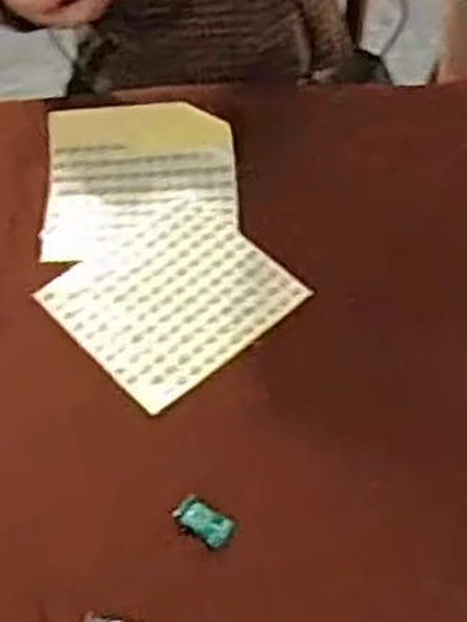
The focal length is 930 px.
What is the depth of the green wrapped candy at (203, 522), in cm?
67.1
